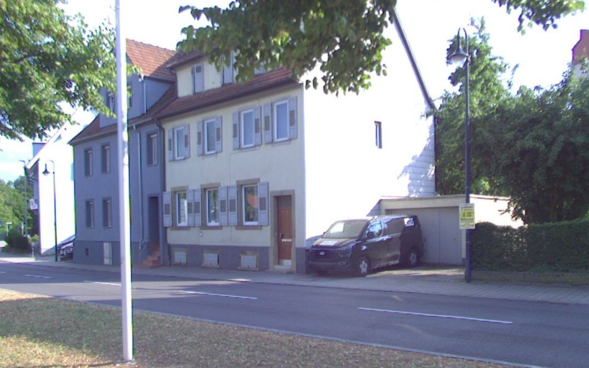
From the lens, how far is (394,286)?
15.4 m

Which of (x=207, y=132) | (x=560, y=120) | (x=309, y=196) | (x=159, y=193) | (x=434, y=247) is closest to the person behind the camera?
(x=560, y=120)

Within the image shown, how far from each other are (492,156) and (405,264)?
17.3 ft

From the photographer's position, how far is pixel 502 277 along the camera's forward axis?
14.7 metres

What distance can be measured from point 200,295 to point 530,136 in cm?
931

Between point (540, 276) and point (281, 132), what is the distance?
34.8ft

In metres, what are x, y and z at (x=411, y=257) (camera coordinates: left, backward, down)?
(-4.33, -20.08, 2.64)

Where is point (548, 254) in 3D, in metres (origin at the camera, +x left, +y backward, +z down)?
(-6.55, -14.05, 1.76)

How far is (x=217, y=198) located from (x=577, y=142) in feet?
49.4

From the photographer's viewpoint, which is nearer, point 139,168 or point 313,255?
point 313,255

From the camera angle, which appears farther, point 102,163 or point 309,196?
point 102,163

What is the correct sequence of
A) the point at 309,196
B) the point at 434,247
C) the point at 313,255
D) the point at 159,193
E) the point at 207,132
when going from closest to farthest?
the point at 313,255 < the point at 309,196 < the point at 434,247 < the point at 207,132 < the point at 159,193

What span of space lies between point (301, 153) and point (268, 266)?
4.40 m

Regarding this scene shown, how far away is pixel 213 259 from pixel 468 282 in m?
11.7

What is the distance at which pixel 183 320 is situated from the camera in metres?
8.55

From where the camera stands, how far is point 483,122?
1685cm

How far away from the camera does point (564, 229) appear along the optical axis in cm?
1383

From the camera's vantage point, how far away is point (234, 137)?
74.1 feet

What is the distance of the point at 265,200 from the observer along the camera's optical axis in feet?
69.1

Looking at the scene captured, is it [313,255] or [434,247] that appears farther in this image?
[434,247]

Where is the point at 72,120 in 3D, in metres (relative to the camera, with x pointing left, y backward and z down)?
(3.69, -9.20, -1.02)

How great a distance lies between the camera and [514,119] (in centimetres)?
1547

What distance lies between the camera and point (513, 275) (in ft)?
47.8
